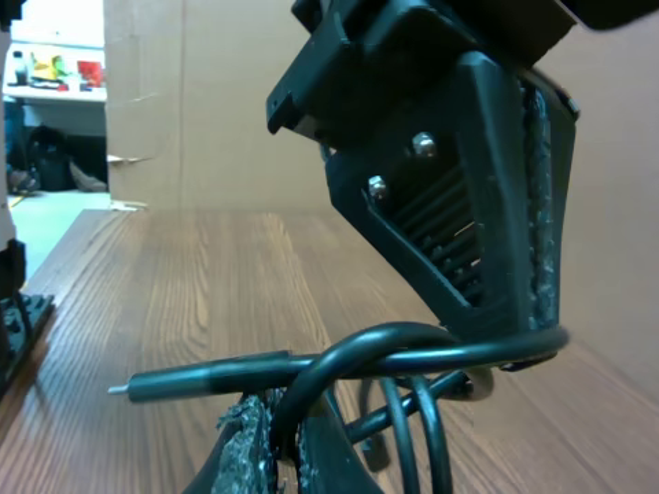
Relative to the point at x=559, y=347, the point at x=89, y=102 is further back by 309.3 cm.
As far as I can tell, the point at x=652, y=443 is 50.8 cm from the camera.
Along the camera's viewing axis, the point at x=542, y=168 is 12.8 cm out.
Seen from the camera, the point at x=430, y=48 lies at a depth of 12.2 cm.
The distance between the lens and the point at x=286, y=218 is 99.8 cm.
As the crow flies, the point at x=652, y=443 to the point at x=440, y=277 is 53.3 cm.
Measured point to point, the point at x=89, y=102 and the point at x=542, y=168 are 375.3 cm apart.
